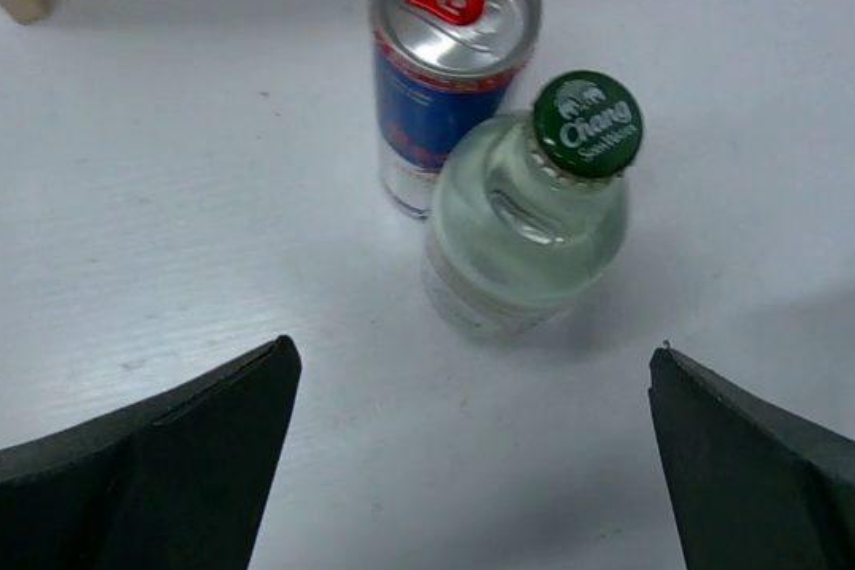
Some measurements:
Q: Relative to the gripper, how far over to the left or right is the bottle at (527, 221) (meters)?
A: 0.014 meters to the right.
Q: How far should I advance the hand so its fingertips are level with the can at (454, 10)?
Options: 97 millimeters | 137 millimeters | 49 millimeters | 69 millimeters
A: 97 millimeters
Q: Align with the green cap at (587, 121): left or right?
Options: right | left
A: right
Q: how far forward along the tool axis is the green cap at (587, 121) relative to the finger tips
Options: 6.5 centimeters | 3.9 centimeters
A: 3.9 centimeters
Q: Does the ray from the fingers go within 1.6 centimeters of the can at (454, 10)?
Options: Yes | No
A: No
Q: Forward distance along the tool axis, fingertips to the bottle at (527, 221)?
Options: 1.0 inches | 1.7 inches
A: 1.7 inches
